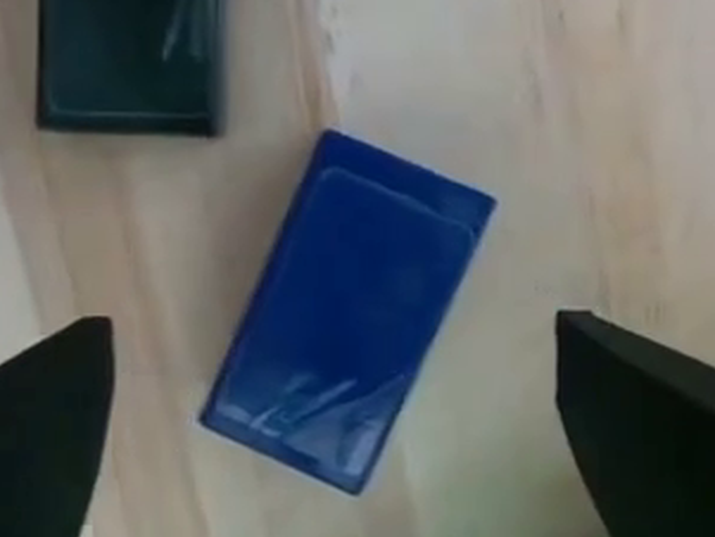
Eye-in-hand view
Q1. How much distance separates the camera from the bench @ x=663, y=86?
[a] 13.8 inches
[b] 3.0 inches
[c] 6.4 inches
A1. c

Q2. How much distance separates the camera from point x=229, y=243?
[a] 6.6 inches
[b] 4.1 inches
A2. a

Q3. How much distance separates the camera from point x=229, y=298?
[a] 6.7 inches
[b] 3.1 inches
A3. a

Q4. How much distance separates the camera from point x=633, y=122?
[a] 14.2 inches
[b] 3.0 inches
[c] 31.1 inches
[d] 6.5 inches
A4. d

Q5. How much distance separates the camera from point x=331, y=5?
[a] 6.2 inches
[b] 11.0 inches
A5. a

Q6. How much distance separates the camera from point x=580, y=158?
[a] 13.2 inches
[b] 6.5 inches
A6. b

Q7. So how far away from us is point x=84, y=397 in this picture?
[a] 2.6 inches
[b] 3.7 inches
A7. b

